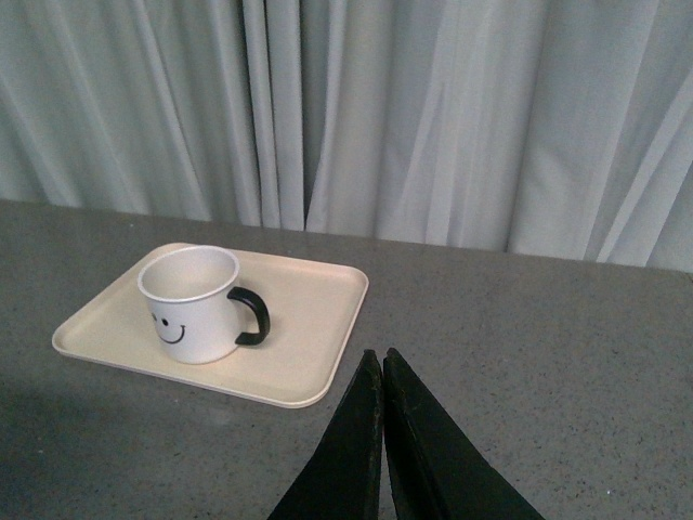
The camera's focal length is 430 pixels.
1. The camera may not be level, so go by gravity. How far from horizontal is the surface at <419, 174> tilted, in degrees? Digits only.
78
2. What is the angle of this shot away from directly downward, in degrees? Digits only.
59
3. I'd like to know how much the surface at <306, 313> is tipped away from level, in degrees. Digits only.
1
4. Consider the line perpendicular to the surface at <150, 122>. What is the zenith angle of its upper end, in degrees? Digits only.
85
